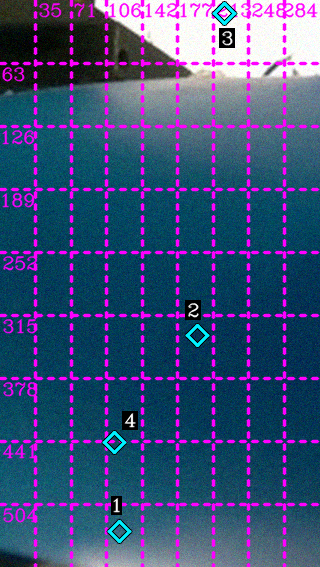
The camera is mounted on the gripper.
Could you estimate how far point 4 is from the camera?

49 millimetres

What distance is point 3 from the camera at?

240 millimetres

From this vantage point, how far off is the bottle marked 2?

44 millimetres

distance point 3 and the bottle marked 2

240 millimetres

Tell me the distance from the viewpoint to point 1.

53 millimetres

